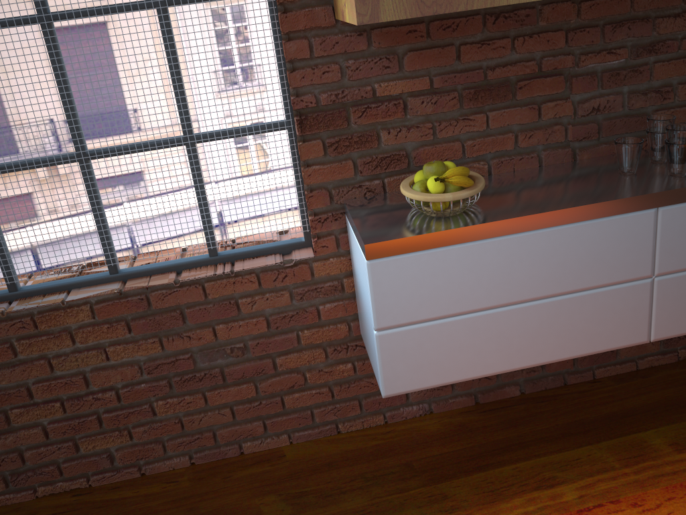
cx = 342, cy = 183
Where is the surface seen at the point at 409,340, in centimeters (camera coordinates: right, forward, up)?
(18, 160, -43)

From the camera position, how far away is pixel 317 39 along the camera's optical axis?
1650 mm

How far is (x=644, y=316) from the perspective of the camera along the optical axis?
5.59 ft

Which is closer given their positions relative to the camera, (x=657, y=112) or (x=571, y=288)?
(x=571, y=288)

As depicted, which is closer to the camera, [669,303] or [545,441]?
[669,303]

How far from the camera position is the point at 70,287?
6.05 ft

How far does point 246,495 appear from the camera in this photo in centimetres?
188

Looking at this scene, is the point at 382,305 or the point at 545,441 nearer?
the point at 382,305

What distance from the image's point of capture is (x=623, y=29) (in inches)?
70.1

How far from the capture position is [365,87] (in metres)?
1.72

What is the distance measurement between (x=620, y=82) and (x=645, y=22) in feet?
0.61

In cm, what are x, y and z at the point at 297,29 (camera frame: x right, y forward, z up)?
(-13, 163, 42)

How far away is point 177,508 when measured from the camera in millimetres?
1860

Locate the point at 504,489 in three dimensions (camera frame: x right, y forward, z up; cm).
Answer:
(49, 178, -92)

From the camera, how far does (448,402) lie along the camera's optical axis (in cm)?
211

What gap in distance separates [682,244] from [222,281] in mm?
1346

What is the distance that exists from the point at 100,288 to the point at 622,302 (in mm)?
1551

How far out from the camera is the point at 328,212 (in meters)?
1.83

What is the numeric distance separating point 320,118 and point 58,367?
113cm

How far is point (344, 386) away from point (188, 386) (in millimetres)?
521

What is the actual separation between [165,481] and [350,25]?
159 centimetres

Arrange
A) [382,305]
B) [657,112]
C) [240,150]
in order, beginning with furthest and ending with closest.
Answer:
1. [240,150]
2. [657,112]
3. [382,305]

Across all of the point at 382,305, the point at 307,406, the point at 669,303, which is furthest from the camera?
the point at 307,406
